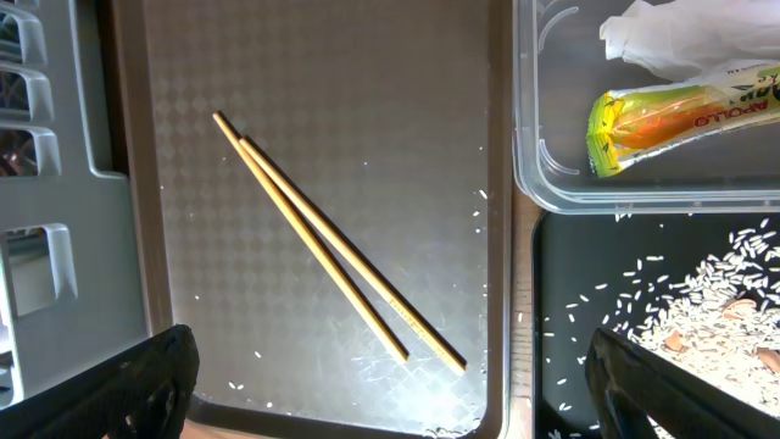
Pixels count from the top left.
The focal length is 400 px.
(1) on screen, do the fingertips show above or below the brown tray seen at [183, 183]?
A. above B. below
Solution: B. below
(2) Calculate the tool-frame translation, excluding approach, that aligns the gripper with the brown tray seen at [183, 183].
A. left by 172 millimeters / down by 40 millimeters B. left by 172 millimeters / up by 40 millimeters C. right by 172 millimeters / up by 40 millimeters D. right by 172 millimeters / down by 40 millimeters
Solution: A. left by 172 millimeters / down by 40 millimeters
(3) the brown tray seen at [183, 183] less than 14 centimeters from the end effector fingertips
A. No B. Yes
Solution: A. No
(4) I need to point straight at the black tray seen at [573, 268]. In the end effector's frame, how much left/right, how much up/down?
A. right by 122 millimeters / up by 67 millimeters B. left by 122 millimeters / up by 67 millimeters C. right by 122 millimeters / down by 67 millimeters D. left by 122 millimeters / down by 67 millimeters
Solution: C. right by 122 millimeters / down by 67 millimeters
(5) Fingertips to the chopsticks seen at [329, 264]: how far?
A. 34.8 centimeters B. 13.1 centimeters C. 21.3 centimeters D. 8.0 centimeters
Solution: C. 21.3 centimeters
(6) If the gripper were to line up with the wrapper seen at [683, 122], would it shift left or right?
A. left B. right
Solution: B. right
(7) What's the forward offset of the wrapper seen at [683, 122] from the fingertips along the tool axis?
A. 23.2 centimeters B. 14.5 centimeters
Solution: B. 14.5 centimeters
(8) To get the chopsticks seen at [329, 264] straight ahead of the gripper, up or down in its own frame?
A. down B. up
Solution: A. down
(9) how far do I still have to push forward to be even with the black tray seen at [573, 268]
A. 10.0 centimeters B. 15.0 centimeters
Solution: B. 15.0 centimeters
